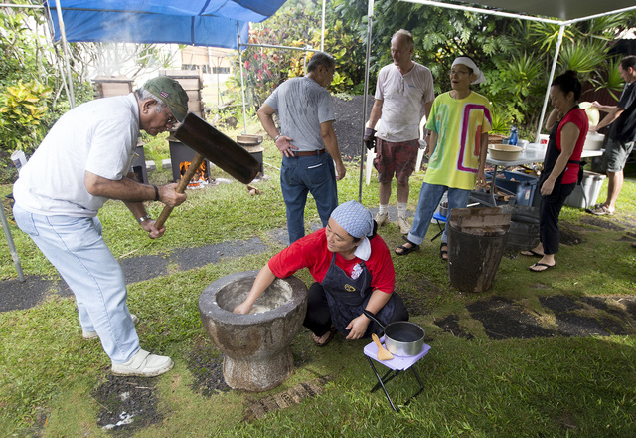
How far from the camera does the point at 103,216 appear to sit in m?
5.15

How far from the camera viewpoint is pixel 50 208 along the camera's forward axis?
2129 millimetres

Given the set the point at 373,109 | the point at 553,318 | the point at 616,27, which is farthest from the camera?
the point at 616,27

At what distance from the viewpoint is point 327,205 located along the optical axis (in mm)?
3621

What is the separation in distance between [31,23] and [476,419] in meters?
9.69

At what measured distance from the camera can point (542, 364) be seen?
2.60 meters

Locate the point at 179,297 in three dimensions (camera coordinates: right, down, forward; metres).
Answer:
(-1.24, 0.70, 3.42)

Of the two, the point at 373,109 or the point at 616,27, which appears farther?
the point at 616,27

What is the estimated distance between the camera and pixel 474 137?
375cm

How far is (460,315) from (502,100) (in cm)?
835

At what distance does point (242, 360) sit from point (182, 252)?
224 centimetres

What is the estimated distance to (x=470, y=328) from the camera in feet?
10.0

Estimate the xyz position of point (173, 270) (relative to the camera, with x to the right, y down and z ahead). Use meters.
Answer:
(-1.48, 0.52, 3.90)

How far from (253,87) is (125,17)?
605 centimetres

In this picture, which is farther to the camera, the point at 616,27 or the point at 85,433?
the point at 616,27

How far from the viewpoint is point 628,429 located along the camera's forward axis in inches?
83.3

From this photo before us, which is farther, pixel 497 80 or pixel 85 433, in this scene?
pixel 497 80

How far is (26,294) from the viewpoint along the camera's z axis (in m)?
3.44

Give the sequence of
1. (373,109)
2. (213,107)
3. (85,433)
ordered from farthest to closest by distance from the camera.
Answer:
1. (213,107)
2. (373,109)
3. (85,433)

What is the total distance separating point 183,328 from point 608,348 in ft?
10.5

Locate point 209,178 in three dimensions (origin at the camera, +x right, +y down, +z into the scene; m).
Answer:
(-1.95, -0.72, 6.82)

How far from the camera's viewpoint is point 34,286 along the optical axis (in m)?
3.56

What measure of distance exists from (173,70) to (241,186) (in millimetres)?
4364
